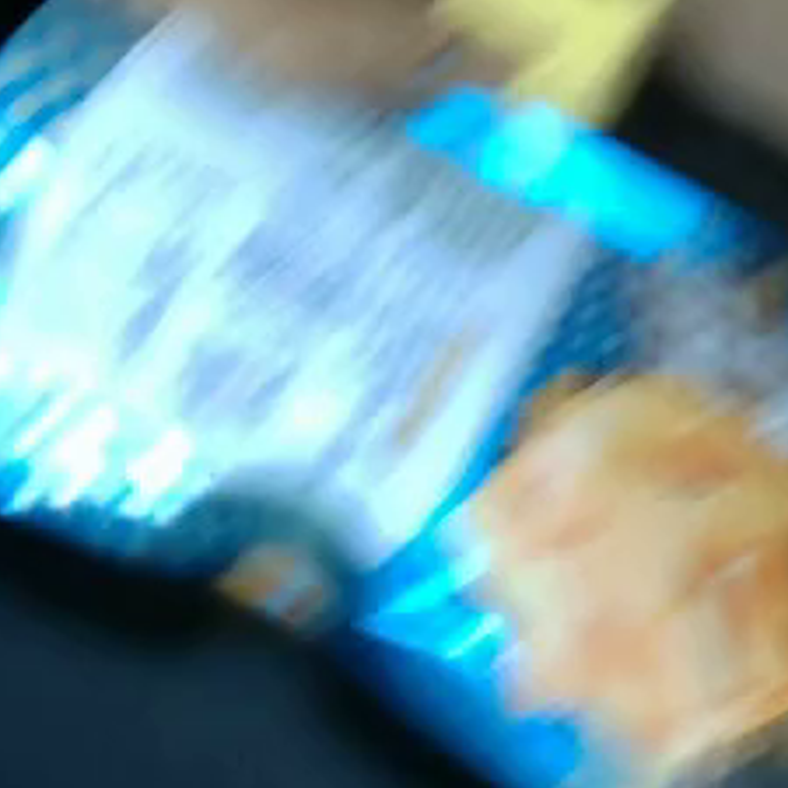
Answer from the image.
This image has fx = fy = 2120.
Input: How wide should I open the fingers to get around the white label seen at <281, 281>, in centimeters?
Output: 9.0 cm
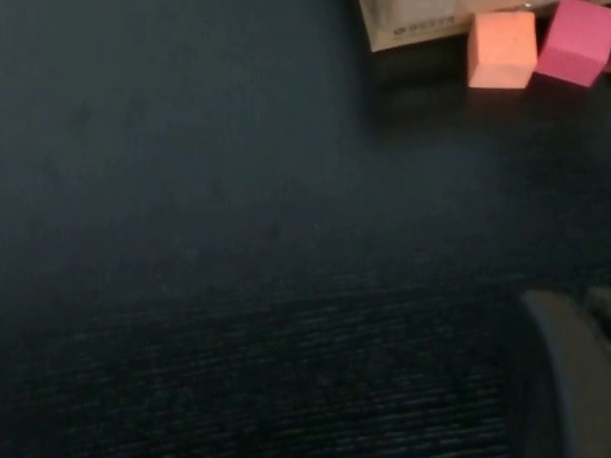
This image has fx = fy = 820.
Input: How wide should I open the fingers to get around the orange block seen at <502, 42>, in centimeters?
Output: 4.0 cm
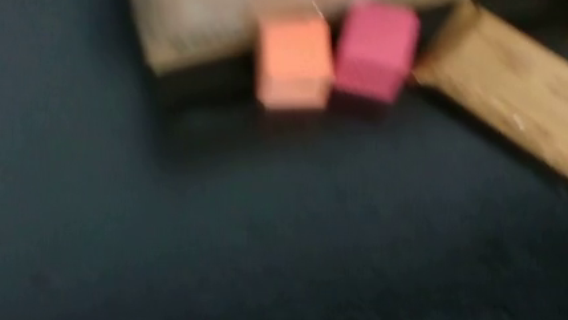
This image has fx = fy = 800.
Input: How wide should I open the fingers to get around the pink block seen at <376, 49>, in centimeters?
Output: 4.1 cm
